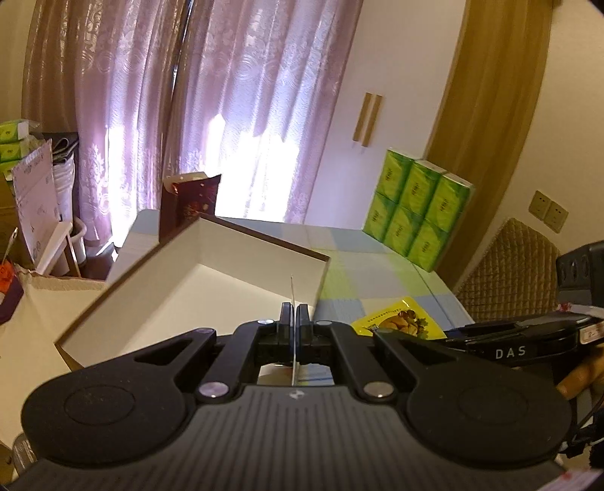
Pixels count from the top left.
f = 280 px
* **depth order pixel (429, 179) vs the thin dark card at (294, 345) - farther:** Pixel (429, 179)
* **distance the thin dark card at (294, 345) to pixel (469, 263):** 1.25 m
* **depth gap pixel (236, 22) vs pixel (254, 246):** 0.57 m
* **depth at pixel (510, 232):** 0.85 m
* **camera range to pixel (266, 135):** 1.44 m
* **pixel (469, 263) observed depth:** 1.08 m
* **distance from camera to pixel (81, 76):** 0.96 m
